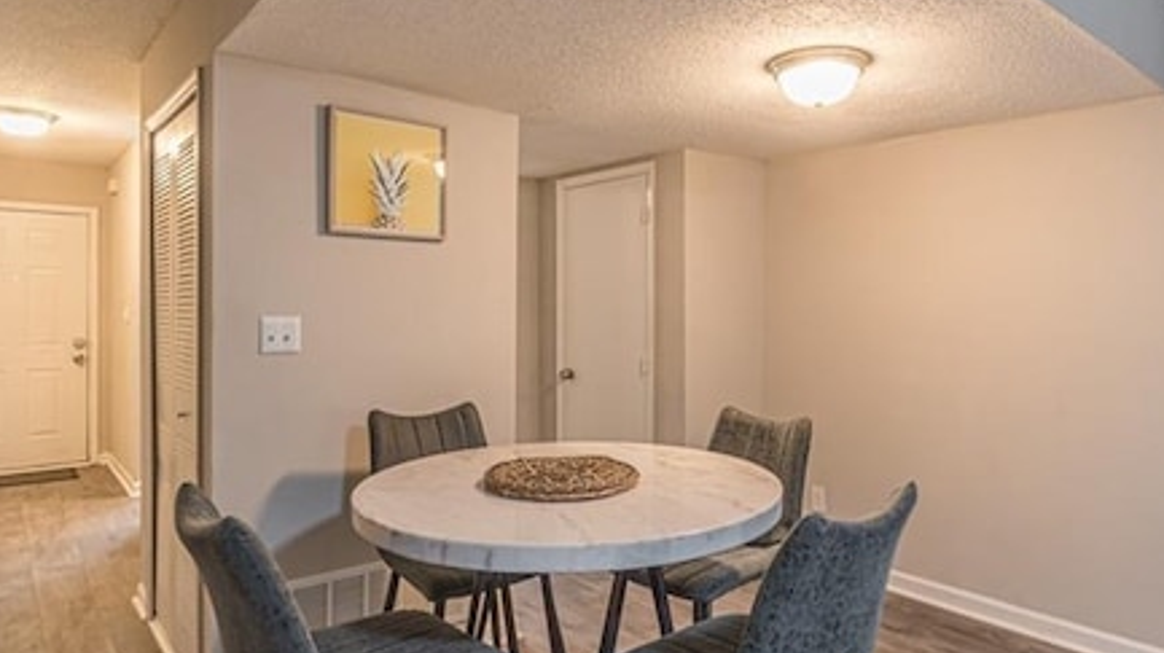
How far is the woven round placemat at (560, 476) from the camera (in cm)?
197.7
